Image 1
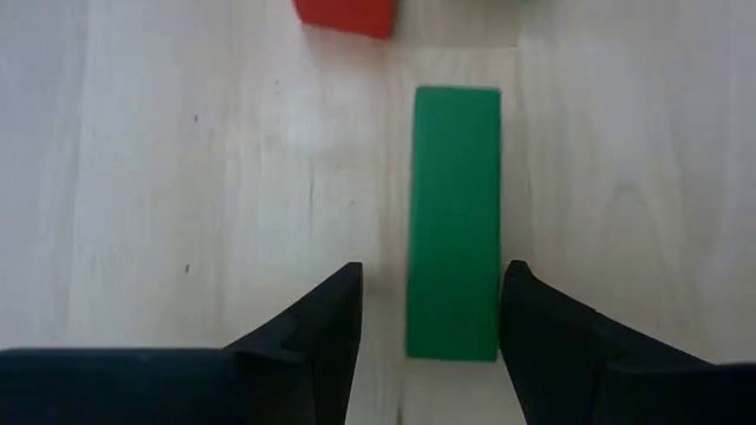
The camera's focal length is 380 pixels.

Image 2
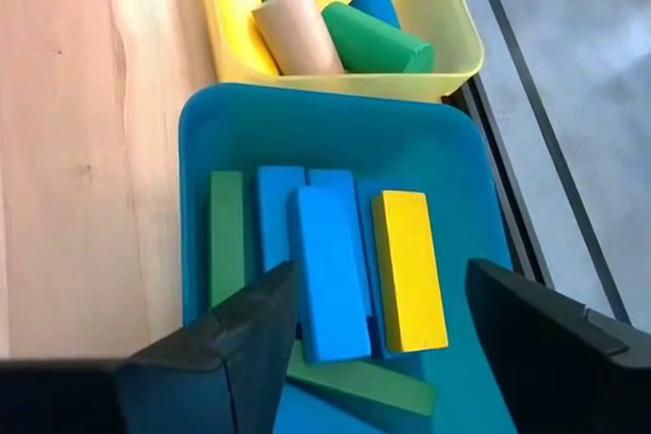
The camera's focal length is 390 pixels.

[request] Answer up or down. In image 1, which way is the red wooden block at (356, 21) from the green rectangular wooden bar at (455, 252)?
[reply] Up
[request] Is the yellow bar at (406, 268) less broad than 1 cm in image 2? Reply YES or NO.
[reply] NO
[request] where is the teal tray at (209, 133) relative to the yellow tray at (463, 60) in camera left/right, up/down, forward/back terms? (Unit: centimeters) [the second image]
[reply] Left: 11.2 cm, down: 4.6 cm, back: 4.5 cm
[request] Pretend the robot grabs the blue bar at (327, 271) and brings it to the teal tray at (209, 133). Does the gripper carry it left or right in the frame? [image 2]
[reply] Left
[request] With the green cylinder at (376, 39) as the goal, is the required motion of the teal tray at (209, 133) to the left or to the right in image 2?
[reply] Right
